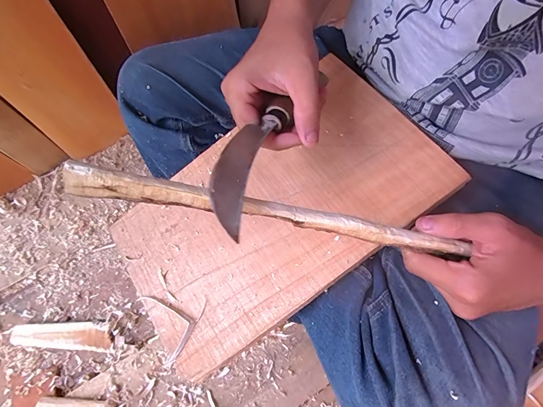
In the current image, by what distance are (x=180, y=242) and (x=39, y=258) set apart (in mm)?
309

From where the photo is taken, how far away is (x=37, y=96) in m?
0.424

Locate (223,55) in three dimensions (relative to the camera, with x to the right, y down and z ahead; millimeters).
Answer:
(-59, -181, 391)

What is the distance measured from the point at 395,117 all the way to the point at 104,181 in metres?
0.272

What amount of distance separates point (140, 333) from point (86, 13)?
1.420ft

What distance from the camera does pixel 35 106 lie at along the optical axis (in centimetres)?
43.0

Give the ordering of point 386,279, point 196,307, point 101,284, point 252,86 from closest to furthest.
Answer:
1. point 252,86
2. point 386,279
3. point 196,307
4. point 101,284

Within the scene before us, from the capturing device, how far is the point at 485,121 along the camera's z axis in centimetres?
29.2

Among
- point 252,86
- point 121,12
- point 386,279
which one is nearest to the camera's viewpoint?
point 252,86

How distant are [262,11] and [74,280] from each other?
515 millimetres

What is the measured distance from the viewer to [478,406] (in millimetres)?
225

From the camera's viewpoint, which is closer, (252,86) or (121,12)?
(252,86)

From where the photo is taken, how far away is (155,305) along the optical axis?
32.5 centimetres

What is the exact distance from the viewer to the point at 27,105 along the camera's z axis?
420 mm

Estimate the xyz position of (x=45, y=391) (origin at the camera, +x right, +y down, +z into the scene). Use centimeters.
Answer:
(-30.3, 25.3, 42.8)

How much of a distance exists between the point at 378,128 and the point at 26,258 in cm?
54.1

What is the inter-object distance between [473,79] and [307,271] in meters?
0.219

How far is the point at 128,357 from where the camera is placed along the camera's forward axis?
0.443 meters

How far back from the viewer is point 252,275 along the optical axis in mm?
309

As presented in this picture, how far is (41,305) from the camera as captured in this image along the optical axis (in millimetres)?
474

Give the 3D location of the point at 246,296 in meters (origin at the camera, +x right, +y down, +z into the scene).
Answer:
(-0.024, 0.089, 0.305)

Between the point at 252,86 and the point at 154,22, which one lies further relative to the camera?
the point at 154,22
